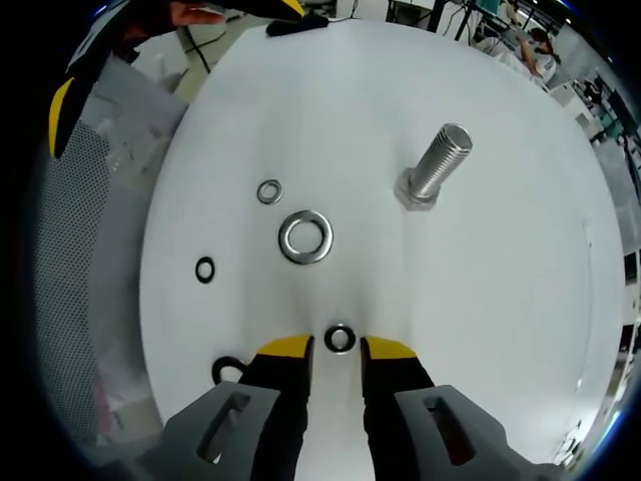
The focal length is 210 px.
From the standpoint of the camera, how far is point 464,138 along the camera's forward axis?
0.263 ft

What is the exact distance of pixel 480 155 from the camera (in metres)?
0.15

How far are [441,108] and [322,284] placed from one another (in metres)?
0.21

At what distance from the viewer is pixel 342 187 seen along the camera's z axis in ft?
0.48

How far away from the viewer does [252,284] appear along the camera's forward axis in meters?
0.13

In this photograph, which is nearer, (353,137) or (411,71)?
(353,137)

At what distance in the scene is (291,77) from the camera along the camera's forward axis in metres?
0.18

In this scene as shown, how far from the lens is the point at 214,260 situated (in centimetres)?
13.5

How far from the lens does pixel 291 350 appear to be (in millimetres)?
87

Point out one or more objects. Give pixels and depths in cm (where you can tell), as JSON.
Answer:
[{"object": "dark ring washer", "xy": [205, 269]}, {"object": "half-hidden washer", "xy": [225, 367], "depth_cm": 11.8}, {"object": "small dark washer", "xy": [340, 338], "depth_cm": 12.3}, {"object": "small bright washer", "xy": [268, 190], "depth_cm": 14.6}, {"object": "large washer", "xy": [305, 236], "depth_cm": 13.8}, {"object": "bolt", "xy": [434, 165], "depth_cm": 10.1}]

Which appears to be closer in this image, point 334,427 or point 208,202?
point 334,427

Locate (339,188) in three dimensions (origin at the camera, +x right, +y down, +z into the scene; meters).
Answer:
(0.008, -0.039, 0.146)

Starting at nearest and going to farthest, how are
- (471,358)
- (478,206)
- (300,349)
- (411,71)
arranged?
(300,349) → (471,358) → (478,206) → (411,71)

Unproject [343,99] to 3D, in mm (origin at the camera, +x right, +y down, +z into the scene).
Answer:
(14, -138, 168)

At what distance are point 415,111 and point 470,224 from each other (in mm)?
120

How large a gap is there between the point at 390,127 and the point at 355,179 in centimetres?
6.6

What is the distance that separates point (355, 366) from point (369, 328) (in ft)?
0.09

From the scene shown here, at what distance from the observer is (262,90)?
0.574 ft
